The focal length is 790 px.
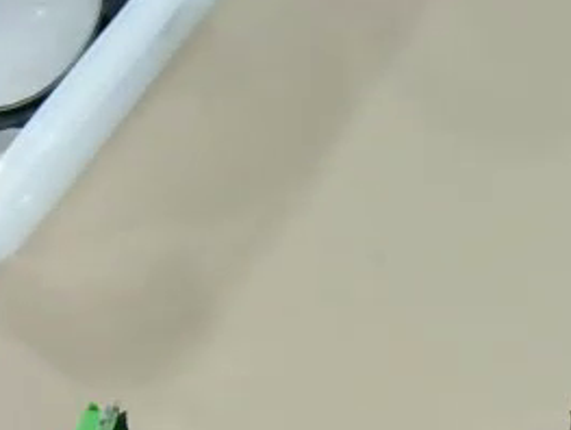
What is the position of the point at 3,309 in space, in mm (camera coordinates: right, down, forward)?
(-159, 52, 421)

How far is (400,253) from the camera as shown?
0.426 meters

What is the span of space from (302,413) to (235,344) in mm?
51

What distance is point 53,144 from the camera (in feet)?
1.067

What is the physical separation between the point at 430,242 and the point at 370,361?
7.3 cm

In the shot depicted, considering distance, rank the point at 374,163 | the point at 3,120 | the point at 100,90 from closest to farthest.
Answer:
the point at 100,90 < the point at 3,120 < the point at 374,163

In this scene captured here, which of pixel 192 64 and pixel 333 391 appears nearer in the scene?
pixel 333 391

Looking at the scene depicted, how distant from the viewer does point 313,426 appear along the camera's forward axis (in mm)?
408

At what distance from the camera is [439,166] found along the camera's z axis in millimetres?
435

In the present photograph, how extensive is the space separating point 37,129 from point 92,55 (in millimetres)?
39

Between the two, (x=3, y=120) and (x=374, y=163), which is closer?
(x=3, y=120)

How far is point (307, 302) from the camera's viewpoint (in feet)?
1.381

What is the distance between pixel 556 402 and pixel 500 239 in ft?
0.318

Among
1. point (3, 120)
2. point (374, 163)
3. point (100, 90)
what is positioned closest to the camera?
point (100, 90)

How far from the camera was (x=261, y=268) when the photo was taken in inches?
16.71

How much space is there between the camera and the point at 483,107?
441mm

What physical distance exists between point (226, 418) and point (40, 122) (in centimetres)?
18.6

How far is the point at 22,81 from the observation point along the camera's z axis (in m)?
0.434

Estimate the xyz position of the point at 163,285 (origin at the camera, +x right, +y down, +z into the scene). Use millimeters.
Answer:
(-66, 38, 423)

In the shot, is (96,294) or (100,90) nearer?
(100,90)

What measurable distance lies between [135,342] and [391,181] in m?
0.166

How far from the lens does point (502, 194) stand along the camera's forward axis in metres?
0.432

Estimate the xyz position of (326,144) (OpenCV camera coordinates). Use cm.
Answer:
(2.3, -3.9, 43.7)
